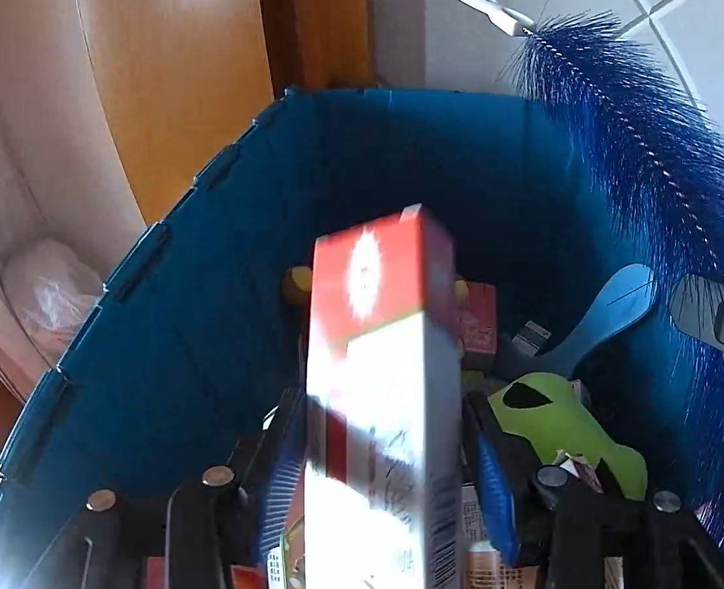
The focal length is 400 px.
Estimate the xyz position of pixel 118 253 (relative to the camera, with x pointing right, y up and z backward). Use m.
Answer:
(-0.655, 0.109, -0.937)

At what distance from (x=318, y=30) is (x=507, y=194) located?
32.4cm

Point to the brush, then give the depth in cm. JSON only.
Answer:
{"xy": [678, 194], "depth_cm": 9.3}

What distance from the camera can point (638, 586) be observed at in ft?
0.152

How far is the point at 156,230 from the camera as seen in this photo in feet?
0.758

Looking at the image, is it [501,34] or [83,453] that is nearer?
[83,453]

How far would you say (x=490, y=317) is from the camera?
49.6 centimetres

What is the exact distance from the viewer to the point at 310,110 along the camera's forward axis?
451 mm

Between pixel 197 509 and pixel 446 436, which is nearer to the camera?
pixel 197 509

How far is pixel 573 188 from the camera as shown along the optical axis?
0.461m

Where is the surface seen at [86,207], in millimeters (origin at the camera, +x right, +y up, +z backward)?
(-711, 224, -846)

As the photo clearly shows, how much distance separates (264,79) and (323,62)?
0.082m

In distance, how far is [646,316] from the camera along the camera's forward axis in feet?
0.935

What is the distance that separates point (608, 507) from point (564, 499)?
0.47 inches

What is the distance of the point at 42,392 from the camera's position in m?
0.144

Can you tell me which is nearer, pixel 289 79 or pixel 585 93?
pixel 585 93

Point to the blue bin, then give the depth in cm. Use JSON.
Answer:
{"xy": [172, 326], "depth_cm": 23.9}

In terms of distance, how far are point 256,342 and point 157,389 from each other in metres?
0.131

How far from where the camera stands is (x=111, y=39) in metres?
0.404
